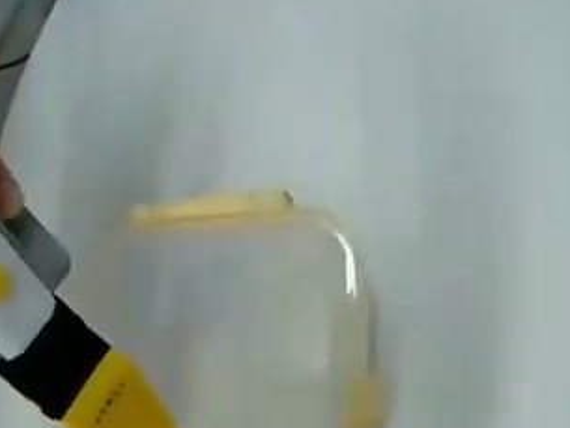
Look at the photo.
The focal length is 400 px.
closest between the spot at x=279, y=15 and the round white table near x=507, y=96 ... round white table near x=507, y=96
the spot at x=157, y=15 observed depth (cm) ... 28.2
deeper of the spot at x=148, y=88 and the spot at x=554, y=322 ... spot at x=148, y=88
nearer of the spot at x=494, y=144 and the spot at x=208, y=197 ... spot at x=494, y=144
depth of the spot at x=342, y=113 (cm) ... 21.6
